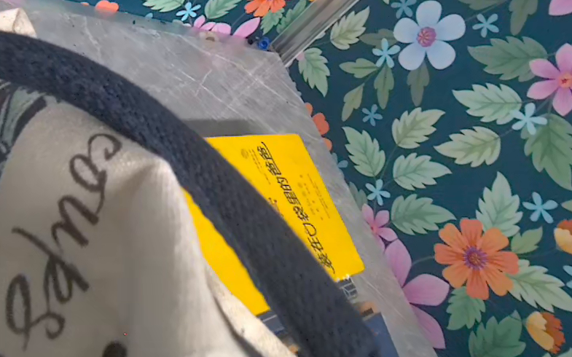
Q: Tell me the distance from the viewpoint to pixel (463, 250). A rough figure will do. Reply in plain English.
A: Around 28 inches.
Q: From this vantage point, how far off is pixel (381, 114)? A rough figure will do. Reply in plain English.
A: I'd say 29 inches.
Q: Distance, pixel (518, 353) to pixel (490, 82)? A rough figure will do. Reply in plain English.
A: Somewhere around 11 inches.
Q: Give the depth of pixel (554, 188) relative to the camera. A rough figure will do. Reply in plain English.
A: Approximately 25 inches.
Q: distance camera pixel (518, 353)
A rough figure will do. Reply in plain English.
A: Depth: 27 inches.
